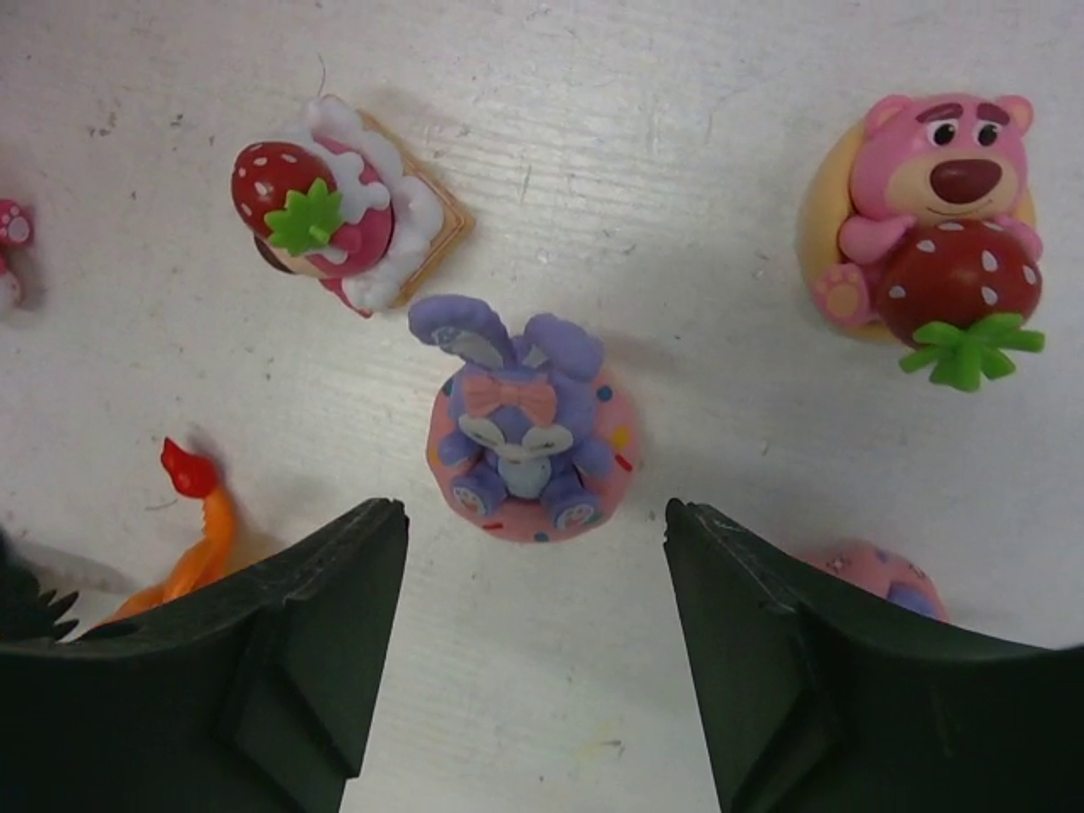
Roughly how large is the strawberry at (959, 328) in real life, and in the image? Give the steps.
Real span ~ 3.5 cm
Edge pixels: (956, 222), (961, 388)
Apparent span = sqrt((961 - 956)**2 + (388 - 222)**2) = 166 px
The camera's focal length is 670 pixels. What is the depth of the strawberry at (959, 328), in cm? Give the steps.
Distance = focal length * real span / apparent span = 670 * 3.5 / 166 = 14.1 cm
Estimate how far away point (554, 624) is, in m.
0.221
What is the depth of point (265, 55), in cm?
19.6
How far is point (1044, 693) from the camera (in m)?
0.044
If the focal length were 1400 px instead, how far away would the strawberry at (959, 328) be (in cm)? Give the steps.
Distance = focal length * real span / apparent span = 1400 * 3.5 / 166 = 29.5 cm
